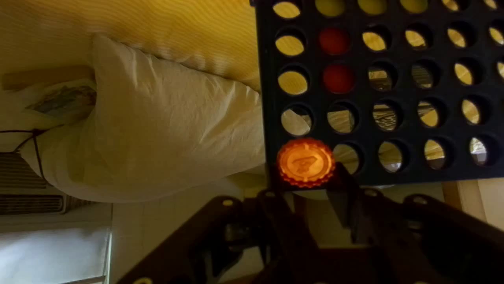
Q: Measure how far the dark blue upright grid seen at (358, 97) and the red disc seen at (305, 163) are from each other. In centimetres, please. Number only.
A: 9.5
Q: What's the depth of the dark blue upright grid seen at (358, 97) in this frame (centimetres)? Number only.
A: 21.8
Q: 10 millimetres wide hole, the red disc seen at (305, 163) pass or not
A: No
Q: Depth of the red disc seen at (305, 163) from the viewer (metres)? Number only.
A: 0.153
